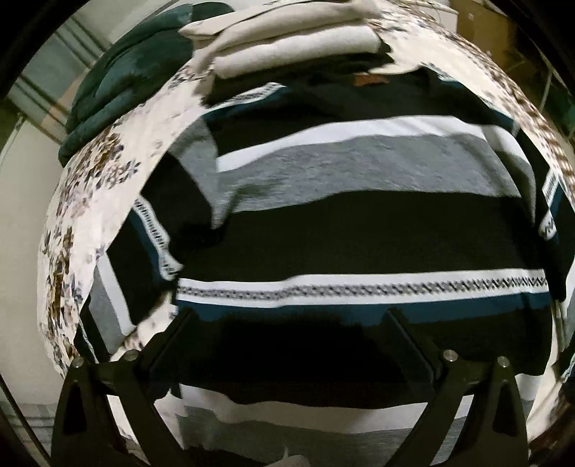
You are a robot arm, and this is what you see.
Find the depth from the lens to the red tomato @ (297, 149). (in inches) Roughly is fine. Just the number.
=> Can't see any red tomato.
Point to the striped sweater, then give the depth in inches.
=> (359, 216), 7 in
